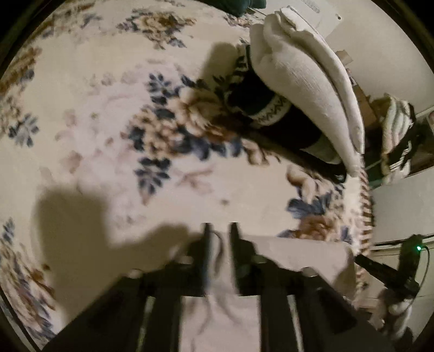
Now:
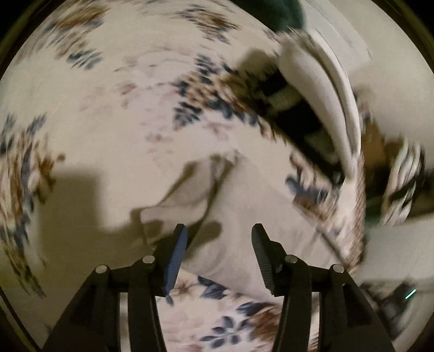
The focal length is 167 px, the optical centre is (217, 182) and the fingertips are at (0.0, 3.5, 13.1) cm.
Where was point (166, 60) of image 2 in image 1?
[110, 100]
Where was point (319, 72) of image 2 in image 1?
[311, 69]
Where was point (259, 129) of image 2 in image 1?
[246, 156]
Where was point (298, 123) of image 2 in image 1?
[291, 134]
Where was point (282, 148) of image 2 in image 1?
[276, 168]
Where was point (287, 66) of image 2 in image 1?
[267, 68]
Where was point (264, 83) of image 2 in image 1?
[237, 86]
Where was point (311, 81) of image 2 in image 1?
[304, 84]
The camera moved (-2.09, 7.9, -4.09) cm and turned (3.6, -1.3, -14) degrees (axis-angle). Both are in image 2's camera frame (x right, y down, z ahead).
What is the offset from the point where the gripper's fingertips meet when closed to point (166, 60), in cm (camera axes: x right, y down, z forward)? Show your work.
Same point in image 1: (110, 100)
Lens distortion: too large to triangulate
Depth by eye ≈ 21.0 cm
Right of the camera ≈ -8.6 cm
Down from the camera ≈ -20.3 cm
From the fingertips = (right, down, depth) - fingertips = (-8.6, -20.3, 21.0) - (0.0, 3.5, 13.1) = (-8.6, -23.8, 7.9) cm
Between the fingers? no
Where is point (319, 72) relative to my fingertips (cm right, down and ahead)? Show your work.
Same point in image 1: (311, 69)
Lens distortion: too large to triangulate
Depth by eye ≈ 16.3 cm
Right of the camera ≈ 14.3 cm
Down from the camera ≈ -15.7 cm
From the fingertips = (right, down, depth) - fingertips = (14.3, -15.7, 16.3) - (0.0, 3.5, 13.1) = (14.3, -19.2, 3.2) cm
Between the fingers? no
